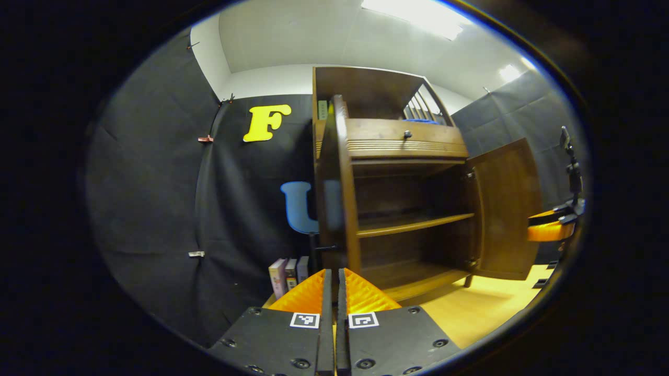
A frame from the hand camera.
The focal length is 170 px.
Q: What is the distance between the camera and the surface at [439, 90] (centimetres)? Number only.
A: 169.3
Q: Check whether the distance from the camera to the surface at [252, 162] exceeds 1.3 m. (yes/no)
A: No.
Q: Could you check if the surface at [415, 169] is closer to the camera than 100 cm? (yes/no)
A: Yes.
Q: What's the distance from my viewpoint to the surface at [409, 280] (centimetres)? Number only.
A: 56.2
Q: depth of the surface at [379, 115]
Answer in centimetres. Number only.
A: 90.7
